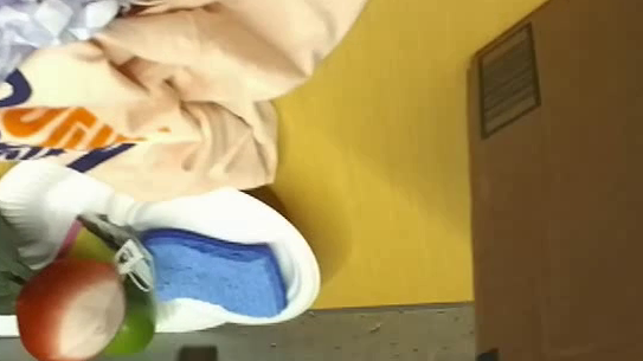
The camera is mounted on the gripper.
Input: If the blue sponge were nudged toward the picture's centre line, which way would it travel, right or left?
Output: right
Input: If the frame stays fixed, which way must the picture move to put the blue sponge in the centre, left or right?
Output: right
Input: For the slowest grab of the peach cloth at <169, 81>, should the gripper parked at the left or right edge of the picture be used?
Output: right
